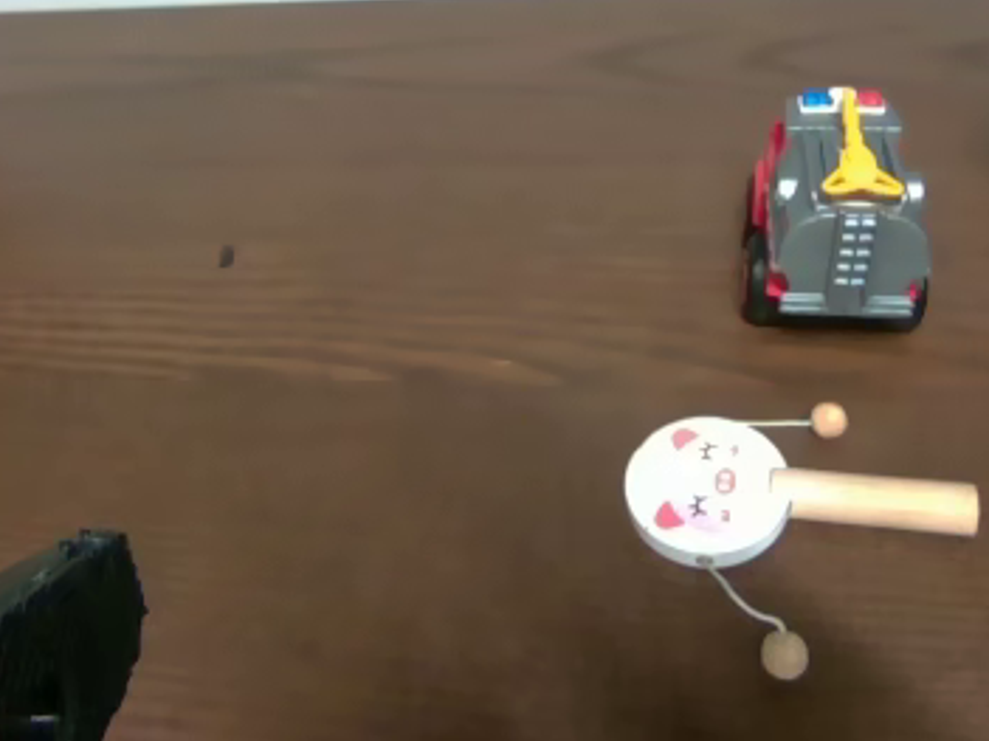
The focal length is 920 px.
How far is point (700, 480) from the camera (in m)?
0.283
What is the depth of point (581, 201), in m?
0.422
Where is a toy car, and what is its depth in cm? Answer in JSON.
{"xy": [835, 229], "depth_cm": 30.6}
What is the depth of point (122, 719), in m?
0.246
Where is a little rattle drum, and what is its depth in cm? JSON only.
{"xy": [714, 494], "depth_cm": 27.9}
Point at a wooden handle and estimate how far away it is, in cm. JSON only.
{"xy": [872, 500], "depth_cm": 27.2}
